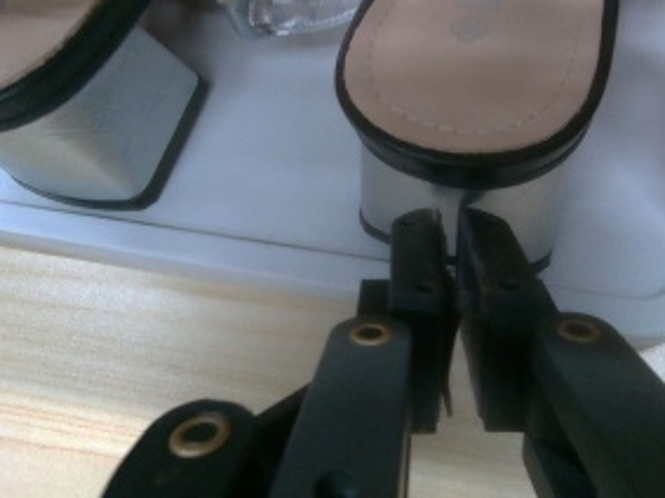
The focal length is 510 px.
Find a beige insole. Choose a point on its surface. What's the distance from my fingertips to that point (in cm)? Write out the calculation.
Where the fingertips would meet: pixel (438, 245), depth ≈ 11.2 cm
Beige insole: pixel (471, 59), depth ≈ 9.6 cm
Forward = object depth - fingertip depth = 9.6 - 11.2 = -1.6 cm
Right of the fingertips ≈ 0.5 cm
Down from the fingertips ≈ -3.6 cm
Distance = √(forward² + right² + down²) = √((-1.6)² + 0.5² + (-3.6)²) = 4.0 cm
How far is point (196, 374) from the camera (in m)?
0.143
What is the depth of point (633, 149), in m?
0.142
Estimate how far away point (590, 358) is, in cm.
6.5
